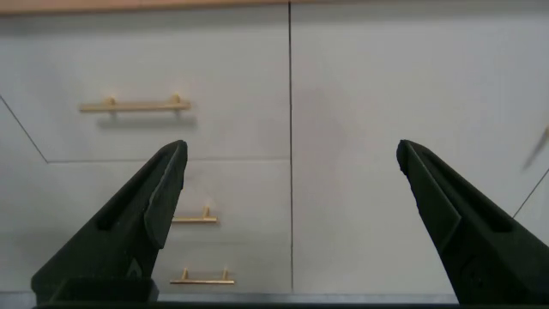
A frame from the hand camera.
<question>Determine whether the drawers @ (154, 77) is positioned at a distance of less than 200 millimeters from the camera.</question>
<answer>no</answer>
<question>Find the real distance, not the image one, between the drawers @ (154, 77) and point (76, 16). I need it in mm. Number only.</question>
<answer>100</answer>
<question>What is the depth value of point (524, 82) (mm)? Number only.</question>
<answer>351</answer>
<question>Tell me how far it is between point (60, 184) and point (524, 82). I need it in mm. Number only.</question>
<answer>741</answer>
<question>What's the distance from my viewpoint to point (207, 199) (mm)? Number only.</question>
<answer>516</answer>
